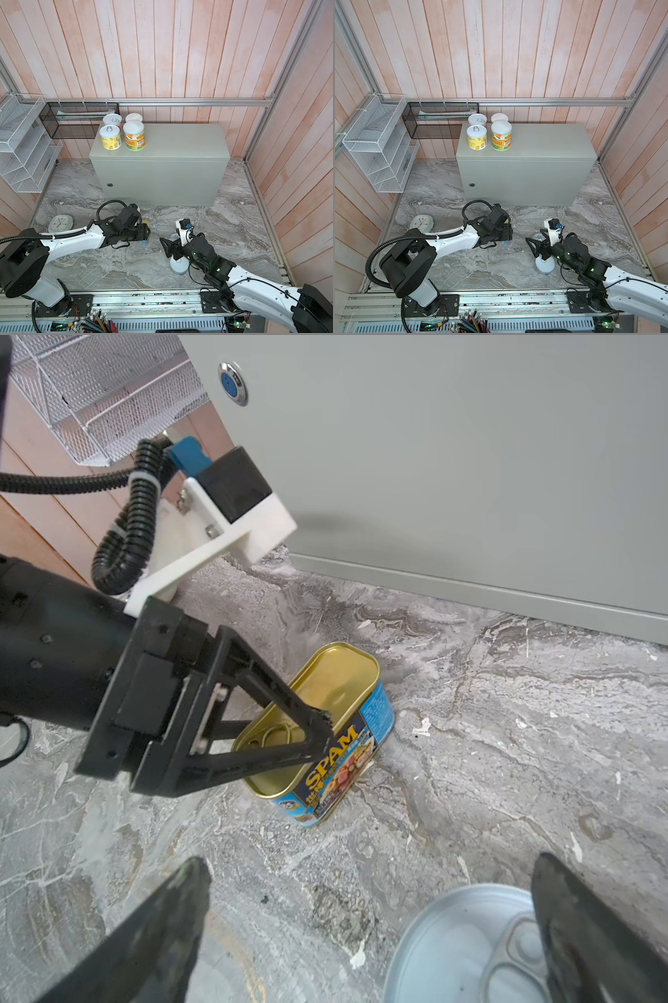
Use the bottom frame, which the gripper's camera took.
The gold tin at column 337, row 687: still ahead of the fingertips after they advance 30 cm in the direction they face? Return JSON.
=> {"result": false}
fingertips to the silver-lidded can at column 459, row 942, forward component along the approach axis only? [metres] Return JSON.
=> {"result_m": 0.010}
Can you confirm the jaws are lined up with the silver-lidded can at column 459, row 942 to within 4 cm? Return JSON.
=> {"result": false}
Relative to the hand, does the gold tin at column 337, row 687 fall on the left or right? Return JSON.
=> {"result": "left"}
